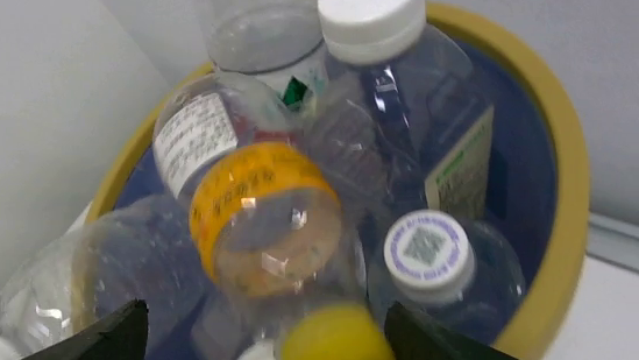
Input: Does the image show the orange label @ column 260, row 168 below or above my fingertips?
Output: The orange label @ column 260, row 168 appears above the fingertips in the image.
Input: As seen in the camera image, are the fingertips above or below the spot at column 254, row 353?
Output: The fingertips appear above the spot at column 254, row 353 in the camera image.
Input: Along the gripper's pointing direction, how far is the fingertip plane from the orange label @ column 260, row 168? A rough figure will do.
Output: 0.05 meters in the pointing direction.
